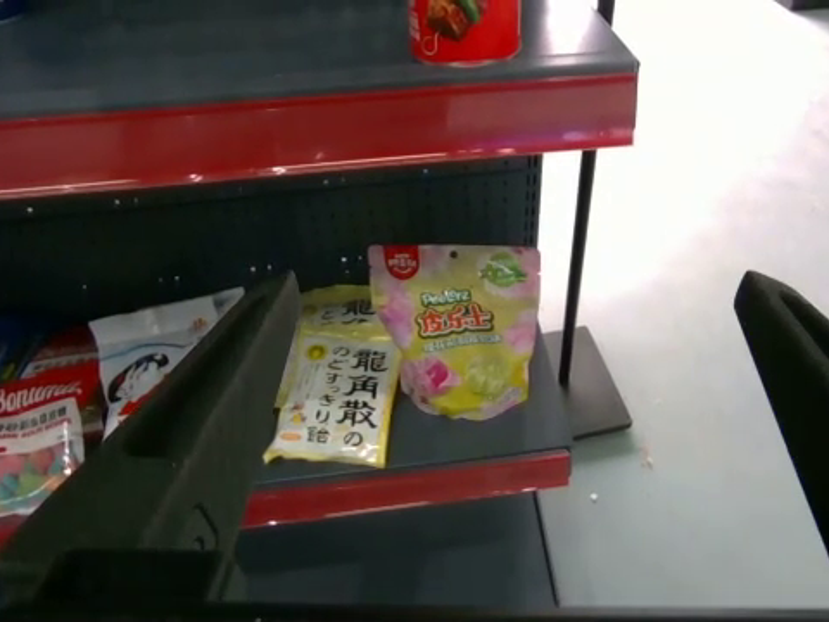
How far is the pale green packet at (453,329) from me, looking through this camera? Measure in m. It's roughly 0.590m from the lens.
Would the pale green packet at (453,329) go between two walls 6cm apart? no
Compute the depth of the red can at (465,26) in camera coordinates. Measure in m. Roughly 0.303m from the viewpoint.
